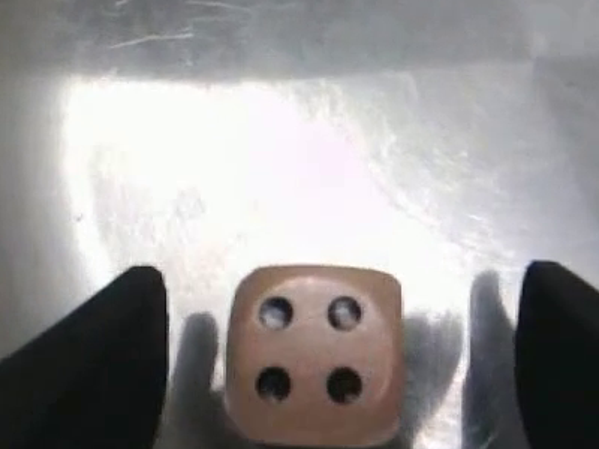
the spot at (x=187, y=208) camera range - 15.6 cm.
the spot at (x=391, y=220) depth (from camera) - 15.4 cm.
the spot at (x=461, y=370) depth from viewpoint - 14.9 cm.
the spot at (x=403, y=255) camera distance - 15.3 cm.
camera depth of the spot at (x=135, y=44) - 16.3 cm.
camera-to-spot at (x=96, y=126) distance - 16.0 cm.
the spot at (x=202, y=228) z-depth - 15.5 cm.
